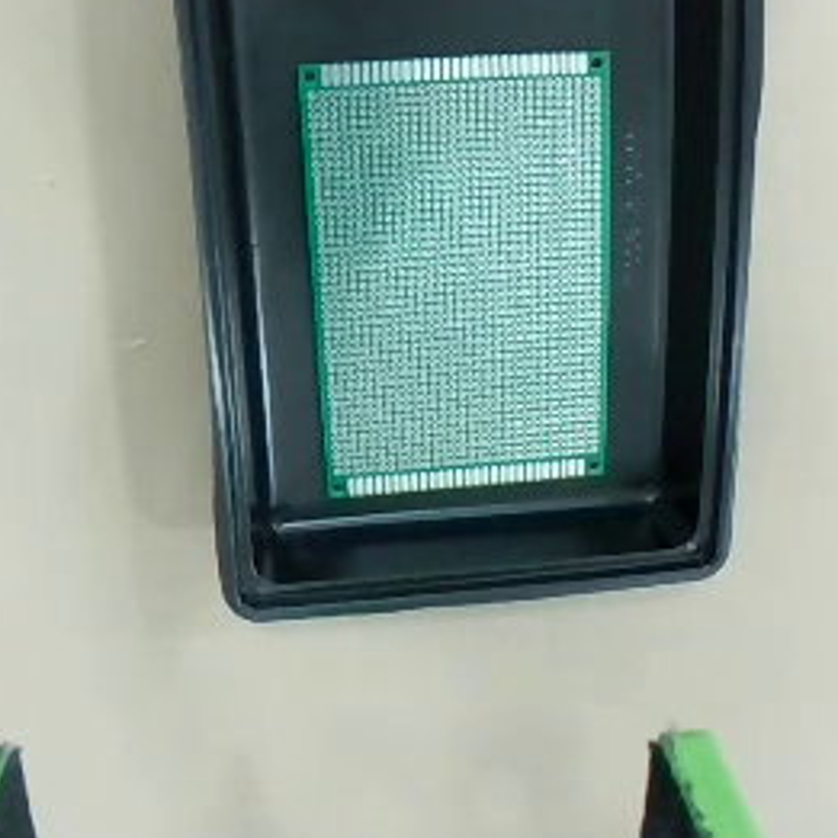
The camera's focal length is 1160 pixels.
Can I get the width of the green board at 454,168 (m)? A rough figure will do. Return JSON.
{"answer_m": 0.08}

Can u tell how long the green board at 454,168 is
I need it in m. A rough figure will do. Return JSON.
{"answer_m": 0.12}

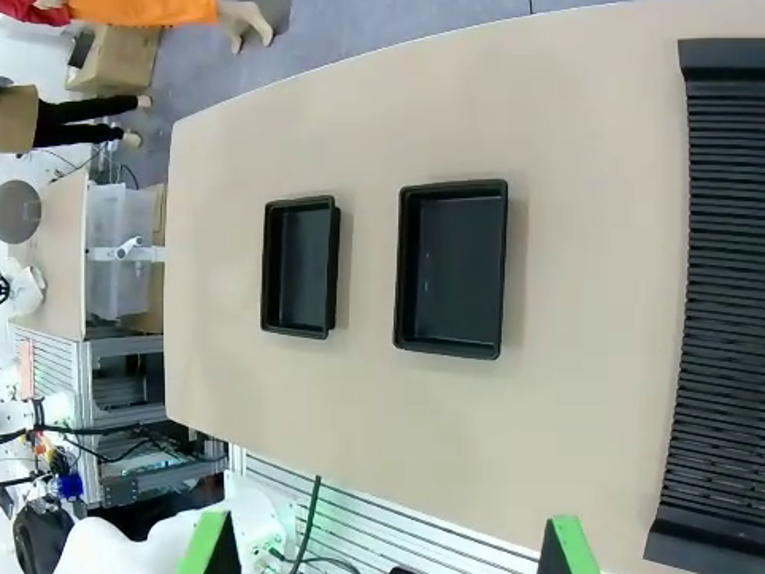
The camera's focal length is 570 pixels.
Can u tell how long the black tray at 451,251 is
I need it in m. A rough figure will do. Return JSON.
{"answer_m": 0.19}

